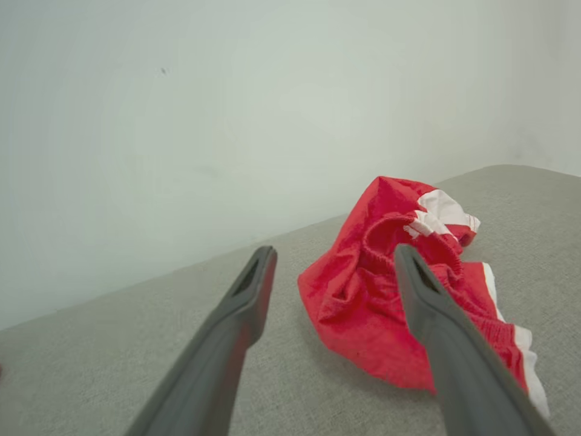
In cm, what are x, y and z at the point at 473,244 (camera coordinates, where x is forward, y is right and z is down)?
(31.4, 20.2, 3.0)

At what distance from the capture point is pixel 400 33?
56.4 centimetres

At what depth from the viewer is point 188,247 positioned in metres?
0.568

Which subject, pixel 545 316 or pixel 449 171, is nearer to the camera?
pixel 545 316

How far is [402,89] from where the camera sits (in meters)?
0.610

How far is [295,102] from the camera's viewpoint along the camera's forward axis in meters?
0.544

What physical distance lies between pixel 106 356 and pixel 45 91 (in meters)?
0.369

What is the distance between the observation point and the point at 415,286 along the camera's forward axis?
81 millimetres

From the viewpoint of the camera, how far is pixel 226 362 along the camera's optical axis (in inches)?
2.62

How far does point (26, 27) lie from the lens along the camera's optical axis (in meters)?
0.393

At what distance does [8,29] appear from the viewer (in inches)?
15.26

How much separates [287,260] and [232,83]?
0.318m

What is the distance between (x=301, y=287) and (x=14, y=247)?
0.487 m

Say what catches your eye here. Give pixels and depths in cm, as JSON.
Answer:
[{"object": "shorts", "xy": [377, 302], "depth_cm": 20.9}]

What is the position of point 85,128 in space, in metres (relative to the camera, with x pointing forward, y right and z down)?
(0.454, -0.295, -0.130)

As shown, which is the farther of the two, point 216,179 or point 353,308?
point 216,179

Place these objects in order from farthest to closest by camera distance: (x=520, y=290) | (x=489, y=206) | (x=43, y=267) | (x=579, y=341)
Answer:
(x=43, y=267), (x=489, y=206), (x=520, y=290), (x=579, y=341)

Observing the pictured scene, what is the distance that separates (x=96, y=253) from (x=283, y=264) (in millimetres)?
348
